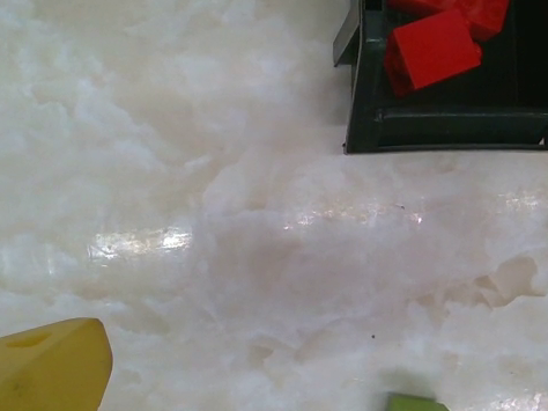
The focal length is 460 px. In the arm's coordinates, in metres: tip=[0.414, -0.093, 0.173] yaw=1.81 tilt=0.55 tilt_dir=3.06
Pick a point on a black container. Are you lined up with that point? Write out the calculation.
Black container: pixel (457, 126)
Where the gripper would land: (281, 260)
Gap right in the picture ≈ 0.082 m
Gap up in the picture ≈ 0.069 m
Picture right, in the arm's axes = (cos(yaw), sin(yaw)) = (cos(1.81), sin(1.81)) = (-0.237, 0.972)
Picture up, in the arm's axes = (-sin(yaw), cos(yaw)) = (-0.972, -0.237)
Move = gap right × picture right + gap up × picture up = 0.082 × (-0.237, 0.972) + 0.069 × (-0.972, -0.237) = (-0.087, 0.063) m
Goal = tip + move = (0.414, -0.093) + (-0.087, 0.063) = (0.327, -0.030) m
Distance to move = √((-0.087)² + 0.063²) = 0.107 m
Lined up (within 0.02 m)? 0.107 ≥ 0.02, so no
